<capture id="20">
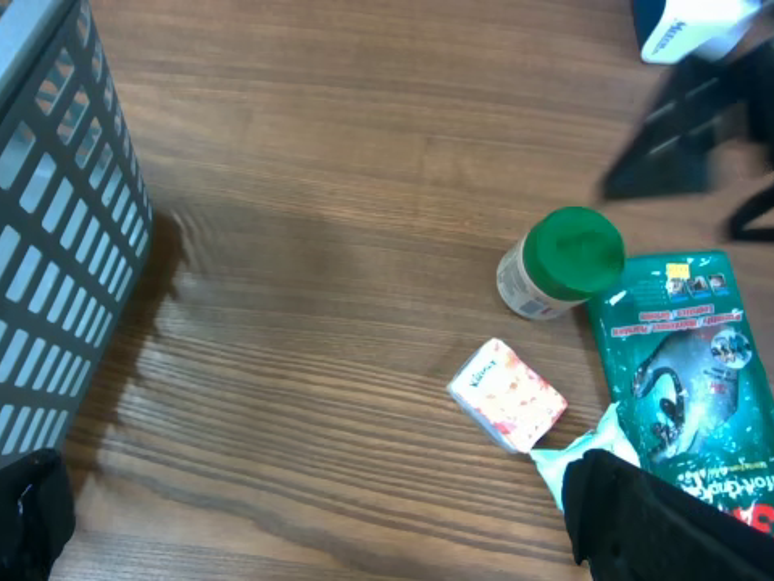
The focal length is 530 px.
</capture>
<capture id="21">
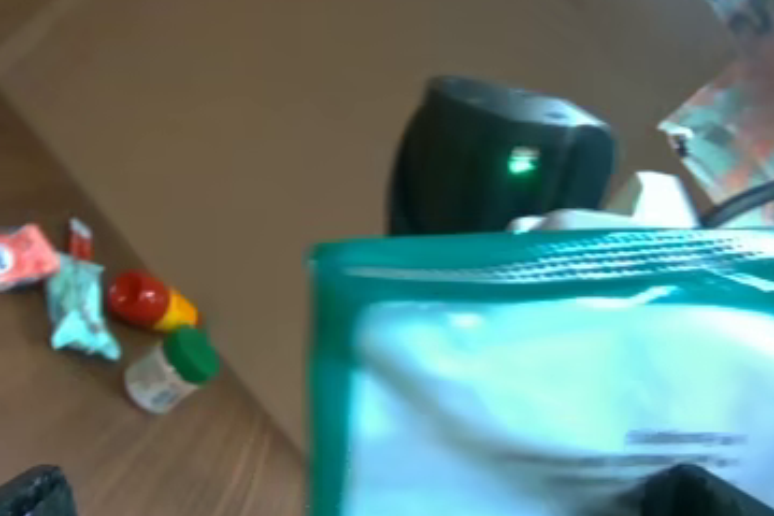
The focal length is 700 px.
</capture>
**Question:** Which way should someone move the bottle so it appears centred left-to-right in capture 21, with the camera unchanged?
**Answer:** Right

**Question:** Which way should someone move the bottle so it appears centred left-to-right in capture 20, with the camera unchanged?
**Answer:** Left

